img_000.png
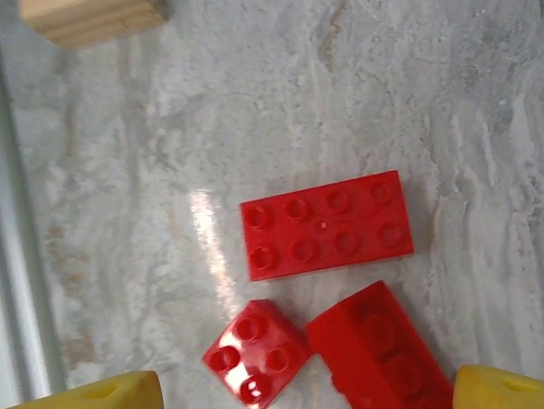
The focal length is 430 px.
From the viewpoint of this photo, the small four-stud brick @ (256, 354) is 16.1 cm away.
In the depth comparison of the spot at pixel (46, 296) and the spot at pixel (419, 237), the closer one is the spot at pixel (419, 237).
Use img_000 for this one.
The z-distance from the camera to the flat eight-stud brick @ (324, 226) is 16.1 cm.
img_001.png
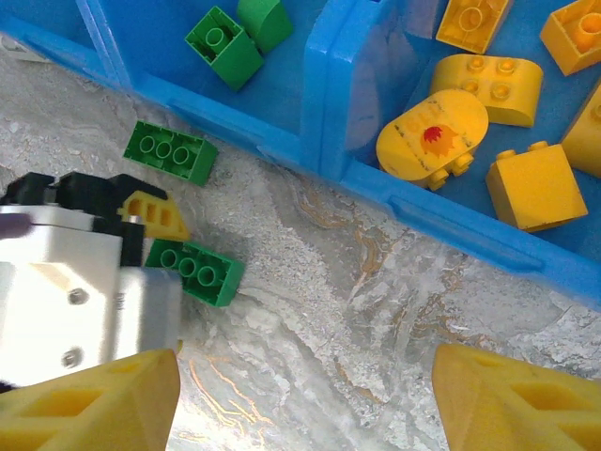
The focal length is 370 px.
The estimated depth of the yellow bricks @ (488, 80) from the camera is 21.1 cm.
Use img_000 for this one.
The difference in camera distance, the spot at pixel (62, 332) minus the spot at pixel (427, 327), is 4.9 cm.
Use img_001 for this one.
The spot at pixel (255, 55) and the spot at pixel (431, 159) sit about 14.5 cm from each other.
